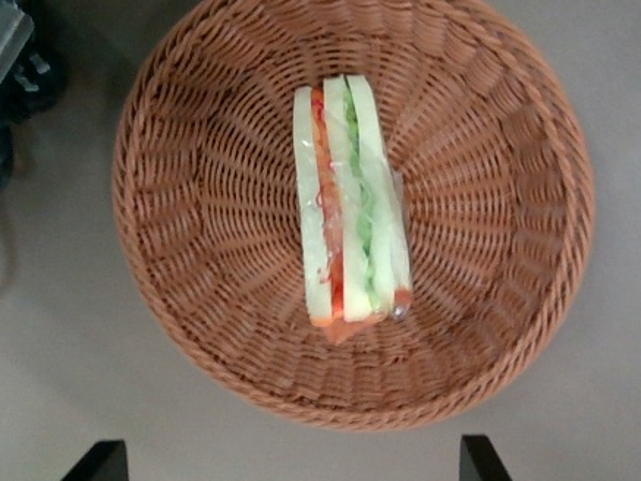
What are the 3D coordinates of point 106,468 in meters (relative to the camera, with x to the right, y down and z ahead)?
(-0.050, 0.053, 0.136)

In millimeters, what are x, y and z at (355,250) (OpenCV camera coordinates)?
(18, 5, 285)

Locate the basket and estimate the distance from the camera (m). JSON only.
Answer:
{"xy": [194, 185], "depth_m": 0.402}

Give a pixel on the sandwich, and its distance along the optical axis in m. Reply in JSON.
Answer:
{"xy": [349, 207], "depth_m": 0.296}

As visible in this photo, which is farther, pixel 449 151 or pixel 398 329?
pixel 398 329

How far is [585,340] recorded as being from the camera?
38.5 centimetres

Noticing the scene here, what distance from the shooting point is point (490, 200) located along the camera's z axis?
356 millimetres

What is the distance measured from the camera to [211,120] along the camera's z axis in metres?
0.39

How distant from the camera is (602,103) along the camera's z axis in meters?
0.34

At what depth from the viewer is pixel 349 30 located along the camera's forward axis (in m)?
0.34

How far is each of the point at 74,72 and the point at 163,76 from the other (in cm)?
10.9

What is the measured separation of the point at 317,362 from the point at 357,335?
0.04m

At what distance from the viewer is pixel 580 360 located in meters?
0.39

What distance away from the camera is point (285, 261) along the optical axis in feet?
1.32

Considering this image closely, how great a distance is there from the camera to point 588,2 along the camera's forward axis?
0.32 metres

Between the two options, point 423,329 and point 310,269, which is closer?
point 310,269

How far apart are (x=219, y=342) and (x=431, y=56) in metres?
0.24

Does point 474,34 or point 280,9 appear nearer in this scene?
point 474,34

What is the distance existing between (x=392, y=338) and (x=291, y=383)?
0.08m
